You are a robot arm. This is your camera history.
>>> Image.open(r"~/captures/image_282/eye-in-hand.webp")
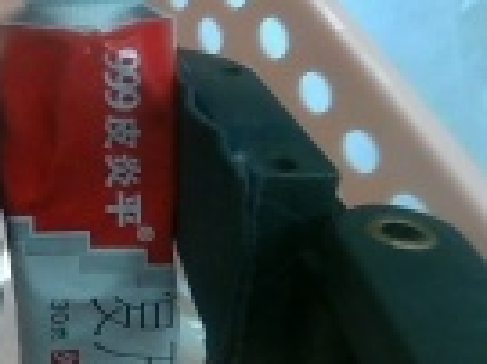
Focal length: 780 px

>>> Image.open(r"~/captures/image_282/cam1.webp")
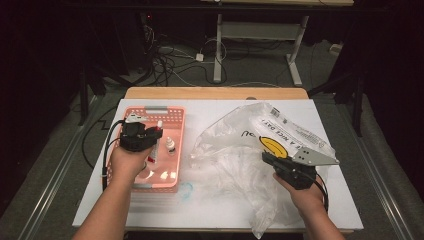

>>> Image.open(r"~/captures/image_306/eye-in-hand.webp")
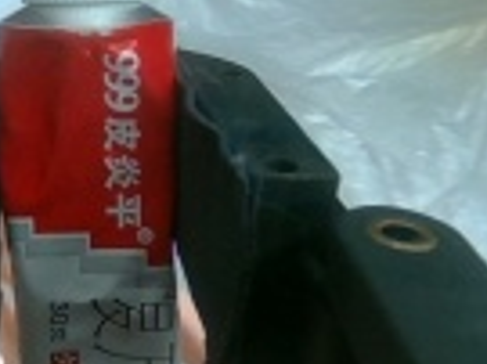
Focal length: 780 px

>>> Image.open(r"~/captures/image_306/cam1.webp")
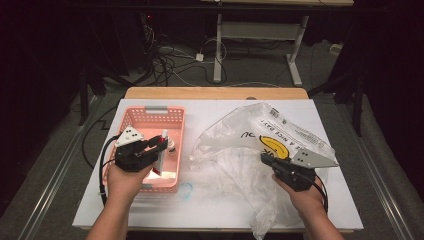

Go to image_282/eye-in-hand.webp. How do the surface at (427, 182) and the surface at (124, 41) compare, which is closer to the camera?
The surface at (124, 41).
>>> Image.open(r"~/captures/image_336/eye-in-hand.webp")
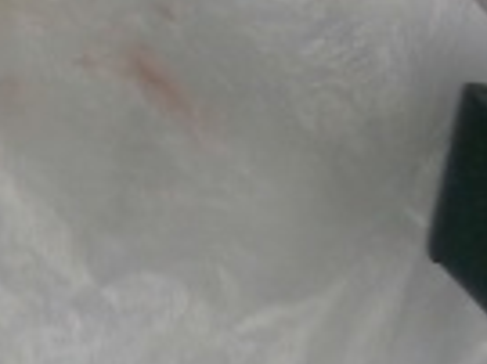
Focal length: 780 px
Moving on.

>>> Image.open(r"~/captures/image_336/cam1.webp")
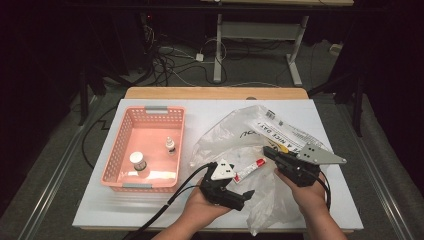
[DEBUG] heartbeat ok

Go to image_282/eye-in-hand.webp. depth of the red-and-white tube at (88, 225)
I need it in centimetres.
9 cm.
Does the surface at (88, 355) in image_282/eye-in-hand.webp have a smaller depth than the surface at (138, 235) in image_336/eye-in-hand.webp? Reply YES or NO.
YES.
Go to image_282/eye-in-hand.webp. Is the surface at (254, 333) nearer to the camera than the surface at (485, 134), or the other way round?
The surface at (254, 333).
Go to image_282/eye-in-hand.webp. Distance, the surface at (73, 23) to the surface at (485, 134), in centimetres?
19 cm.
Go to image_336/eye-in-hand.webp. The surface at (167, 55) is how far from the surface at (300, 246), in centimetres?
7 cm.
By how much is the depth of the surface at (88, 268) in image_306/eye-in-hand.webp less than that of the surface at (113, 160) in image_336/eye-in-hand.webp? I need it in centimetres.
11 cm.
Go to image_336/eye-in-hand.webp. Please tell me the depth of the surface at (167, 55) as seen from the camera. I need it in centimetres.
24 cm.
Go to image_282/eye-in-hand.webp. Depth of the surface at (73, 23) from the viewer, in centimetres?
9 cm.
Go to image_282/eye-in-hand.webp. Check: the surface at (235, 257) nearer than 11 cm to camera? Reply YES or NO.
YES.
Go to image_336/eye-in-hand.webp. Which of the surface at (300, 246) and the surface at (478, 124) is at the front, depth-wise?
The surface at (478, 124).
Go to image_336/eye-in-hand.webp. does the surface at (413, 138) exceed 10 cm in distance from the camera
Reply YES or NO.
YES.
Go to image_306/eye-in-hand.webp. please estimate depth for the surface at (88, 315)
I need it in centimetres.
9 cm.
